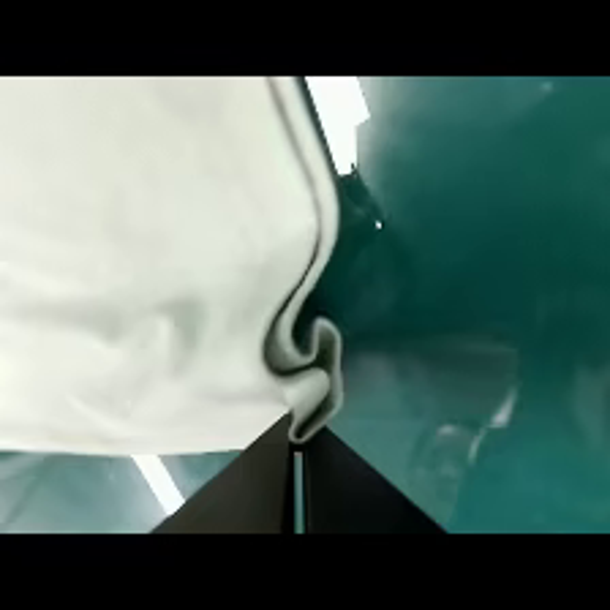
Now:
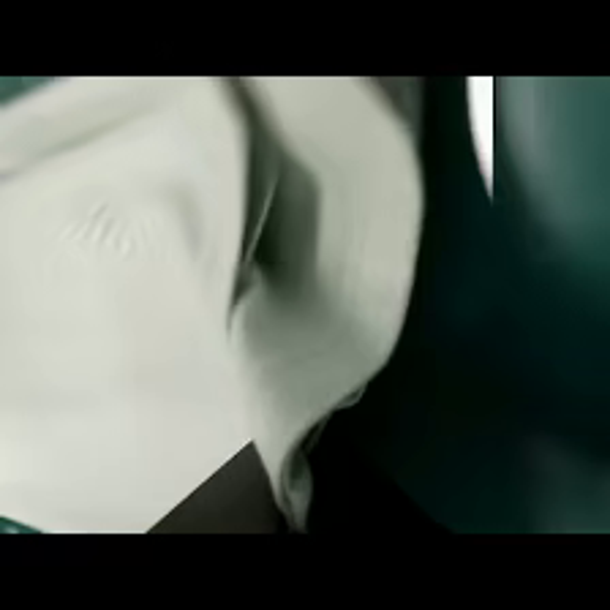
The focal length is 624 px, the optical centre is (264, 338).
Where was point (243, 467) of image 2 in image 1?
on the gripper
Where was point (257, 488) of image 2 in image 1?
on the gripper
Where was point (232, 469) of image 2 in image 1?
on the gripper
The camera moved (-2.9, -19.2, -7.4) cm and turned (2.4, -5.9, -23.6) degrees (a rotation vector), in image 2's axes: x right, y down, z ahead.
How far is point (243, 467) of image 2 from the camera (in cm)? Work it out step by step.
Match in image 1: it moves with the camera, so can't triangulate
Depth by eye ~ 13.1 cm
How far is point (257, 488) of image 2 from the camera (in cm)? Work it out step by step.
Match in image 1: it moves with the camera, so can't triangulate
Depth by eye ~ 12.0 cm
